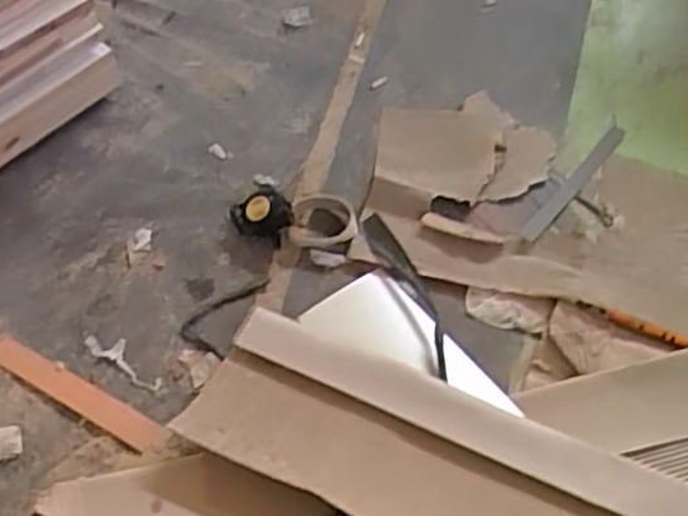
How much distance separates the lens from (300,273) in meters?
1.016

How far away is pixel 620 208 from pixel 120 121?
720 mm

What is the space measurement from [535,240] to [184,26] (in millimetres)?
637

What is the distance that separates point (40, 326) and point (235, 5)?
0.598 m

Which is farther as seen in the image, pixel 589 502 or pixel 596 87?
pixel 596 87

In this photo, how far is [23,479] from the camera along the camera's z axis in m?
0.883

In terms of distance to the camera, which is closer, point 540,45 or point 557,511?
point 557,511

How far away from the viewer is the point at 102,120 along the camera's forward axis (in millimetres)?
1140

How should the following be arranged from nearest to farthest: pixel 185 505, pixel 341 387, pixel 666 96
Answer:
pixel 185 505
pixel 341 387
pixel 666 96

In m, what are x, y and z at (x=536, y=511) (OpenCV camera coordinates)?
(0.201, 0.264, 0.821)

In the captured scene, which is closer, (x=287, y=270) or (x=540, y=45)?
(x=287, y=270)

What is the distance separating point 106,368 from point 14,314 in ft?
0.472

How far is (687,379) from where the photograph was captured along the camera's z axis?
93.0 centimetres

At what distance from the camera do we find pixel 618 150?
112.0 centimetres

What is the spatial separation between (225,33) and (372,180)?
36.4cm

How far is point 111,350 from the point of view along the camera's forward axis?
96.2 centimetres

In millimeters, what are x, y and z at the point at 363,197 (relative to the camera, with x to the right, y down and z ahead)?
(26, -82, 1063)

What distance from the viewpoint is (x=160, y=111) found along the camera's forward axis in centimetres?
116.8

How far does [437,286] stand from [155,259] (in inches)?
14.59

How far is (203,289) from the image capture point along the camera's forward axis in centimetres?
101.1

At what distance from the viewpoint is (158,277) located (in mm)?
1019

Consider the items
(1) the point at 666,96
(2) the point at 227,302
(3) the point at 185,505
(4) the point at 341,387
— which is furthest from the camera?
(1) the point at 666,96

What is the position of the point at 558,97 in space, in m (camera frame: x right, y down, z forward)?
(0.315, -0.236, 1.161)
